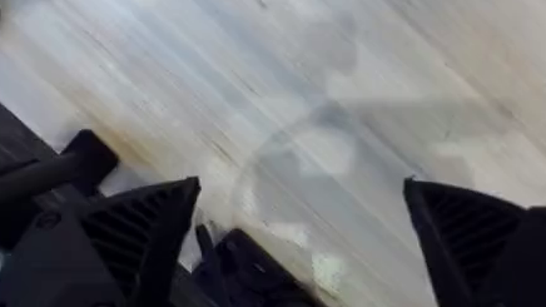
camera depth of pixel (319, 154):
425 millimeters
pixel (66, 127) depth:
452 millimeters
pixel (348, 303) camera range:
447 millimeters
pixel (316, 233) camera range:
438 millimeters
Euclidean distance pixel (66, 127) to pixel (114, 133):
47 millimeters
